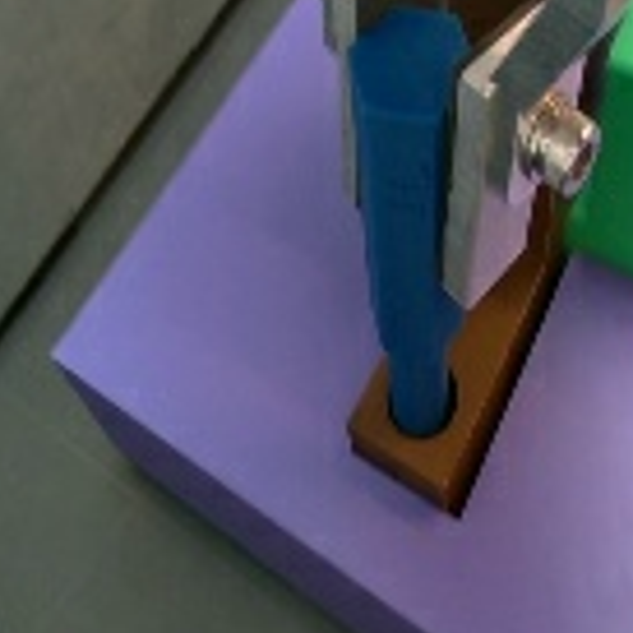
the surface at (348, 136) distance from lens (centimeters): 14.6
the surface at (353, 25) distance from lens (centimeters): 13.1
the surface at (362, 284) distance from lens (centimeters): 22.2
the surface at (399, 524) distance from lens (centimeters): 18.7
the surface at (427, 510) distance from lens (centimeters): 18.7
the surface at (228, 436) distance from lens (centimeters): 20.9
